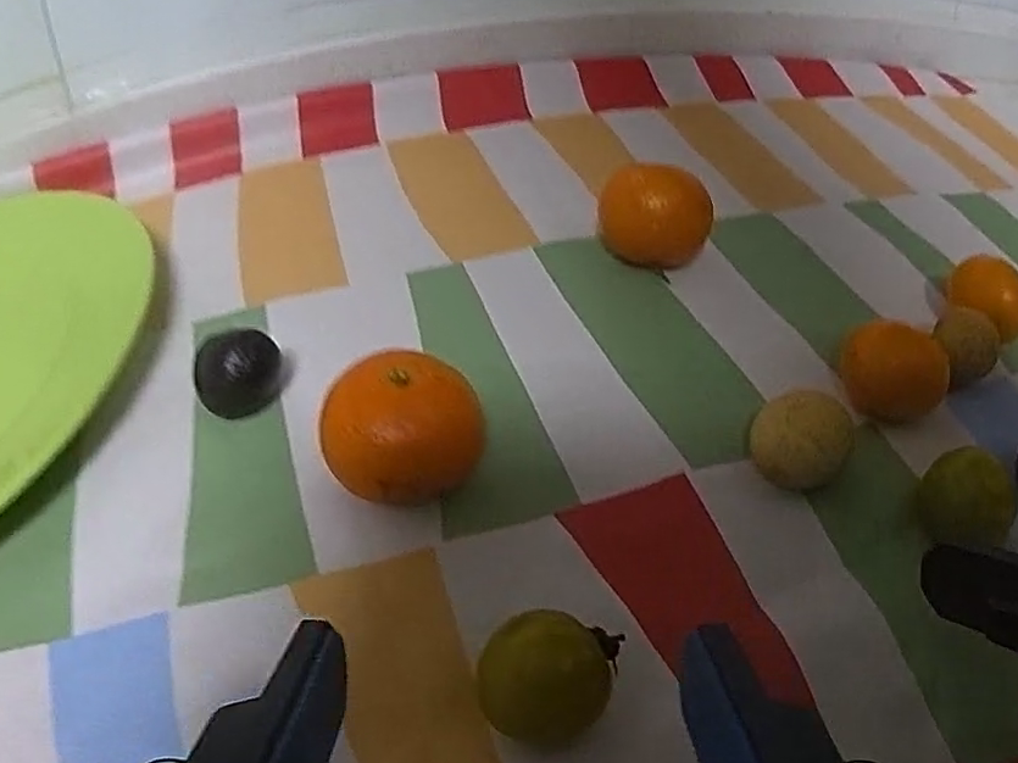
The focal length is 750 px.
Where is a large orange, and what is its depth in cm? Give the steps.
Pixel: (401, 429)
Edges: (320, 427), (484, 427)
Span in the image = 484 - 320 = 164 px
Physical span: about 4.1 cm
Distance from the camera = focal length * physical span / span in the image = 750 * 4.1 / 164 = 18.7 cm
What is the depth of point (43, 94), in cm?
28.7
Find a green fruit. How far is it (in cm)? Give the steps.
Pixel: (544, 677)
Edges: (481, 656), (607, 698)
Span in the image = sqrt((607 - 481)^2 + (698 - 656)^2) = 133 px
Physical span: about 2.7 cm
Distance from the camera = focal length * physical span / span in the image = 750 * 2.7 / 133 = 15.2 cm
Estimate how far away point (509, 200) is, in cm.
29.7
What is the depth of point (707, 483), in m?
0.20
